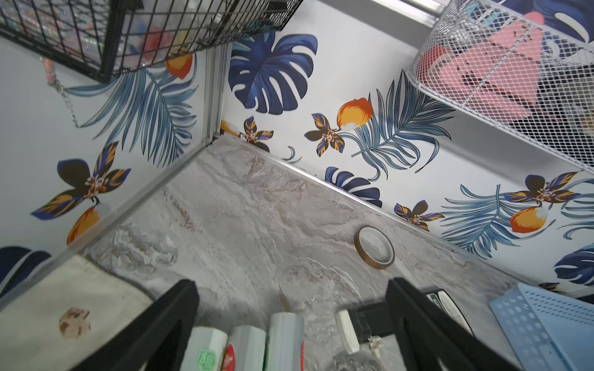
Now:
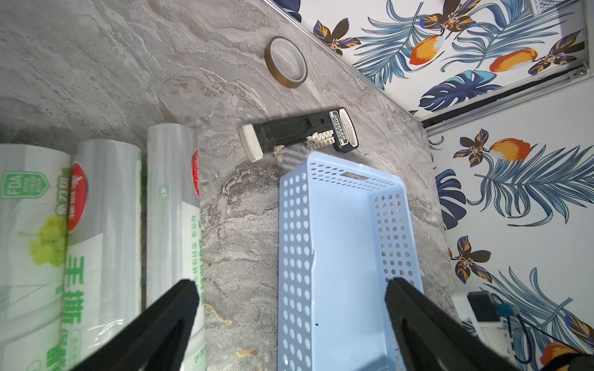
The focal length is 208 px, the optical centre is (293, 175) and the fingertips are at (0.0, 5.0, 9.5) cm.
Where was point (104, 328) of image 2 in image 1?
out of view
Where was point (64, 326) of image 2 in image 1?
out of view
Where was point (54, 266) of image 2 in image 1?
out of view
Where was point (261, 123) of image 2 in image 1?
[355, 309]
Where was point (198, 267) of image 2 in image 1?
out of view
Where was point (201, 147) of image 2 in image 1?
[305, 332]
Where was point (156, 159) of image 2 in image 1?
[275, 345]
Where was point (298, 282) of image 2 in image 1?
out of view
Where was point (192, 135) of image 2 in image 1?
[302, 324]
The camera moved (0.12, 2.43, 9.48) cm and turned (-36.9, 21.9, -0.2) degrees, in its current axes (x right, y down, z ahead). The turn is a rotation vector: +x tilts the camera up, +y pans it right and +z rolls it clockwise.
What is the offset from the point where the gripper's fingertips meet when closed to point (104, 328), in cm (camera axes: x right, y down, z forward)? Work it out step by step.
Same point in image 1: out of view, so can't triangulate
Depth ≈ 15.6 cm
Right of the camera ≈ -14.2 cm
Down from the camera ≈ 10.8 cm
From the fingertips = (right, down, depth) − fingertips = (-14.2, 10.8, 15.6) − (0.0, 5.0, 9.5) = (-14.2, 5.8, 6.1) cm
Would closing now pinch that exact spot? no
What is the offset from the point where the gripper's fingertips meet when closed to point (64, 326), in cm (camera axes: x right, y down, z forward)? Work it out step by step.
Same point in image 1: out of view, so can't triangulate
Depth ≈ 15.2 cm
Right of the camera ≈ -16.7 cm
Down from the camera ≈ 10.4 cm
From the fingertips = (right, down, depth) − fingertips = (-16.7, 10.4, 15.2) − (0.0, 5.0, 9.5) = (-16.7, 5.4, 5.7) cm
Would closing now pinch that exact spot? no
